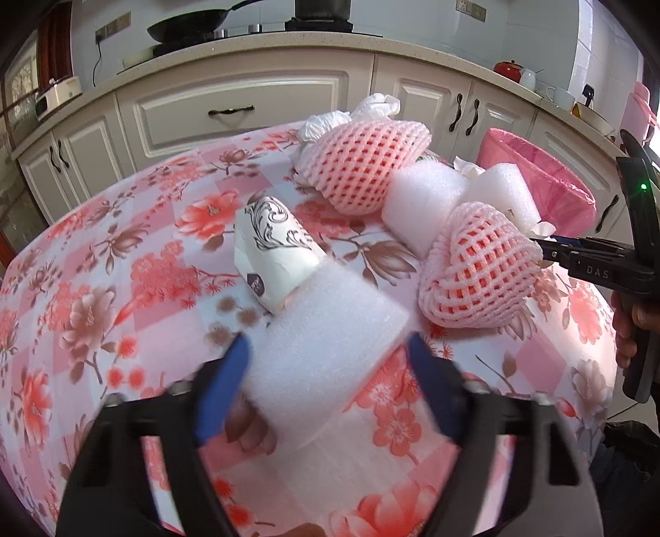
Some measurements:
<question>If you measured from the camera, how much farther would pixel [343, 92] be than pixel [357, 150], in inches?</question>
<answer>~14.2 inches</answer>
<question>Is it the foam sheet at [326, 343] or pixel [320, 241] that's farther from the camera?</question>
<answer>pixel [320, 241]</answer>
<question>Identify whichever of pixel [277, 461] and pixel [160, 261] lies farther from the camera.</question>
<answer>pixel [160, 261]</answer>
<question>From the camera, how far is pixel [493, 218], in inches?</question>
<answer>~5.0 inches</answer>
<question>Pixel [188, 410] — depth, in inches?</question>
<answer>~2.4 inches</answer>
<question>Distance of the foam sheet at [326, 343] relative to pixel [277, 461], in inches?</question>
<answer>~3.0 inches</answer>
